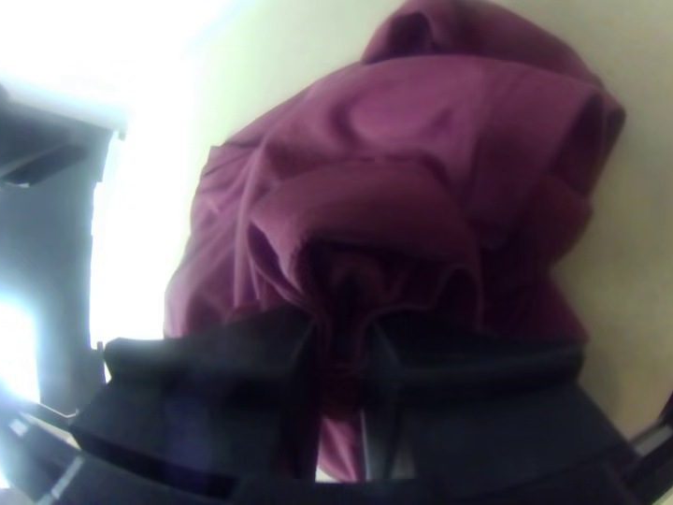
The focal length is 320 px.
Operator: From this vantage point, how far off is the point at (169,122)?
Robot: Approx. 37.3cm
Operator: How far away from the viewer does the point at (553,36) sit?
Robot: Approx. 9.5cm
Operator: depth of the point at (78,135) relative to the point at (242,81), how much more
Robot: Approx. 86.8cm
Operator: Which one's nearer, the point at (93,210) or the point at (183,102)?
Robot: The point at (183,102)
Operator: How far back from the lens is the point at (274,97)?
Robot: Approx. 21.7cm
